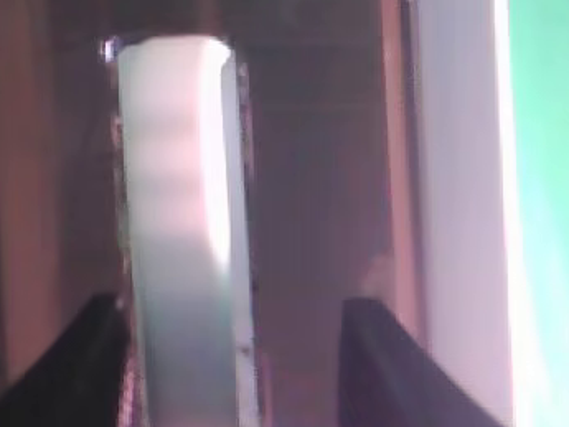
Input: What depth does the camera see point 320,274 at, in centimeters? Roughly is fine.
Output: 14
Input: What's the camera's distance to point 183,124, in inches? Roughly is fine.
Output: 4
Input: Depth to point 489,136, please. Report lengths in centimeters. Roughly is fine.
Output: 13
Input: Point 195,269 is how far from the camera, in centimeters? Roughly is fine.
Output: 11
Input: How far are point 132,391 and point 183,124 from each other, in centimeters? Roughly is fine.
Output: 4
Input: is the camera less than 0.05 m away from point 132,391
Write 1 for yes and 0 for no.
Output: 0
